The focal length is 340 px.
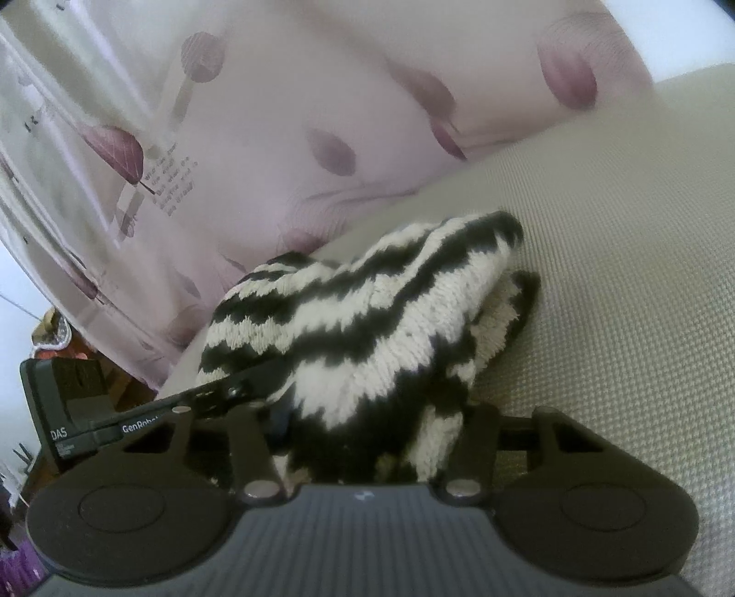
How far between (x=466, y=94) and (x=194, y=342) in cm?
78.0

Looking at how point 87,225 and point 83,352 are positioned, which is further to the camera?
point 83,352

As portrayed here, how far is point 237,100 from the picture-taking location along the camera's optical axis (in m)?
0.372

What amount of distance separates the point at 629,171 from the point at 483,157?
0.199 m

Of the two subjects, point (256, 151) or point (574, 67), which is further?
point (256, 151)

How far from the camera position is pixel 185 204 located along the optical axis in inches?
19.12

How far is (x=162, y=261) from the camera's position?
68.7cm

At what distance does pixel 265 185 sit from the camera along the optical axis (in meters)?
0.468

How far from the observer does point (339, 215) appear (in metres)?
0.485

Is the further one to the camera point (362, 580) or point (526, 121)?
point (526, 121)

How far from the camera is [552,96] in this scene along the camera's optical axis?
276mm

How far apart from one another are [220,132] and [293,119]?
11.8 cm

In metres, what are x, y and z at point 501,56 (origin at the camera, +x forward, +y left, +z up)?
(0.259, -0.133, 0.253)

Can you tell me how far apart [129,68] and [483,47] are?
49.7 centimetres

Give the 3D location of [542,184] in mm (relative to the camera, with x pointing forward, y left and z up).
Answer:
(242, -141, 101)

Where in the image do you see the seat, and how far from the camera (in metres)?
(620, 276), 0.138 metres

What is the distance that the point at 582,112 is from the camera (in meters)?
0.276

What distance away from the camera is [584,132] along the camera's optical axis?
0.812 ft
